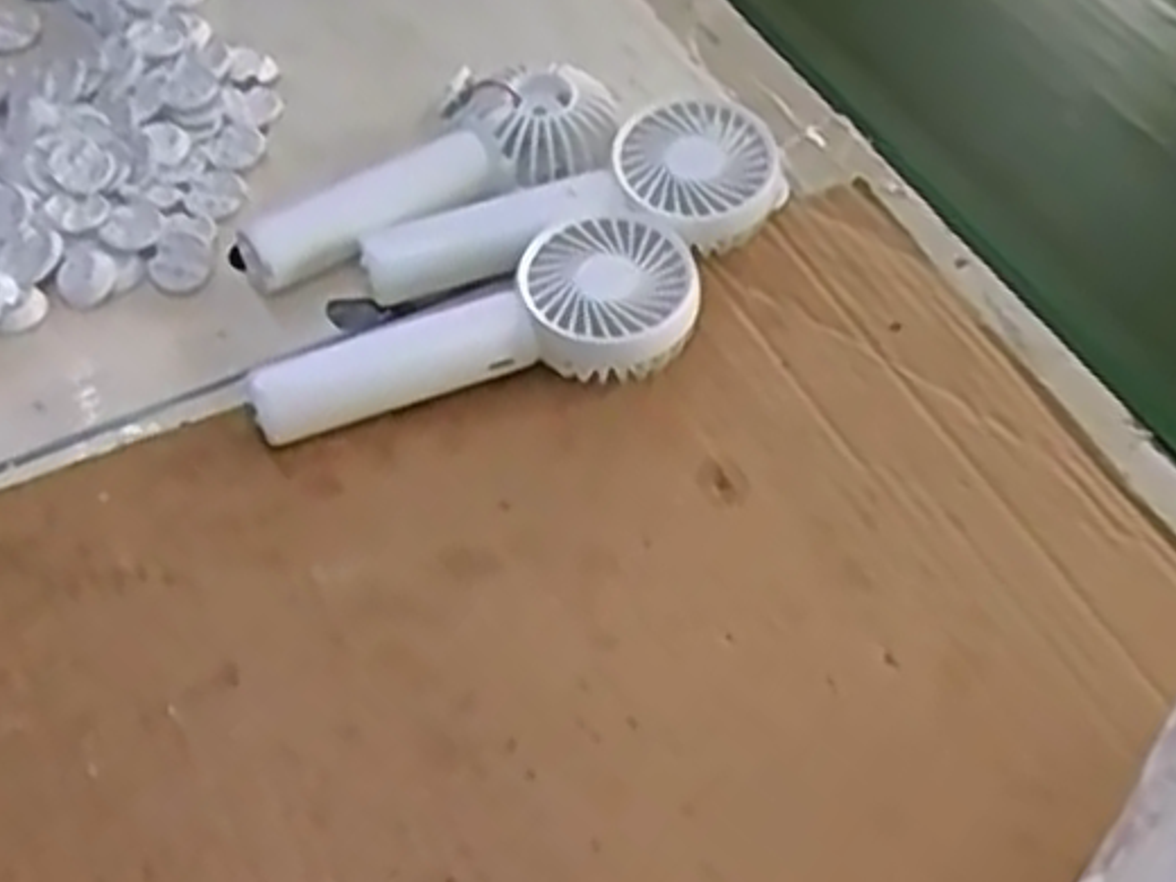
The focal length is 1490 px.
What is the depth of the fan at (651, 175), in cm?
50.8
